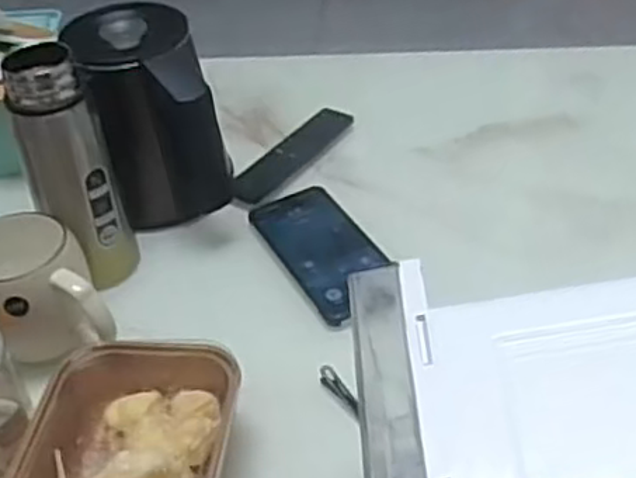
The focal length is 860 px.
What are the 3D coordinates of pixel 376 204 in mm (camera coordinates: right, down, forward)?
(54, -32, 792)

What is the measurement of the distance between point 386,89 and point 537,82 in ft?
0.52

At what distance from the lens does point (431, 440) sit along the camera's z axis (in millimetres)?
382

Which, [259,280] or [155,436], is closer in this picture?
[155,436]

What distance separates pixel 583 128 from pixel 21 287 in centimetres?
54.6

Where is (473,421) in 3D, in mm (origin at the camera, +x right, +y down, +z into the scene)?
(70, 81, 384)

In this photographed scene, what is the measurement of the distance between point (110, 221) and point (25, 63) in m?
0.14

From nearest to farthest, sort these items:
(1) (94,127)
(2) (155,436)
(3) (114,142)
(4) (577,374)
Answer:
(4) (577,374) < (2) (155,436) < (1) (94,127) < (3) (114,142)

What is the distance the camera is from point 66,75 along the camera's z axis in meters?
0.64

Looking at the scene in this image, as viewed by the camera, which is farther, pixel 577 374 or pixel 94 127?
pixel 94 127

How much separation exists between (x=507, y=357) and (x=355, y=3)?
1741mm

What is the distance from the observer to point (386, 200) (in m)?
0.80

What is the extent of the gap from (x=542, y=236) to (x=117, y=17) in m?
0.41

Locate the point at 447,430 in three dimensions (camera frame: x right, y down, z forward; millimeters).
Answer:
(58, 85, 383)

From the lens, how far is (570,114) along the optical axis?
869 millimetres

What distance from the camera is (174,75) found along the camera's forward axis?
70.8cm

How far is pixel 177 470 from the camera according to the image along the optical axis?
553 mm

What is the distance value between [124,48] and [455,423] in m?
0.49

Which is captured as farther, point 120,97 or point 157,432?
point 120,97

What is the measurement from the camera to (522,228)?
0.74m

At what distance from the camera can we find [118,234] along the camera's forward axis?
717 millimetres

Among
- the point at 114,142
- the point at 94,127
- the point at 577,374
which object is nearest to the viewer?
the point at 577,374

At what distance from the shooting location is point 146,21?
74.9 centimetres
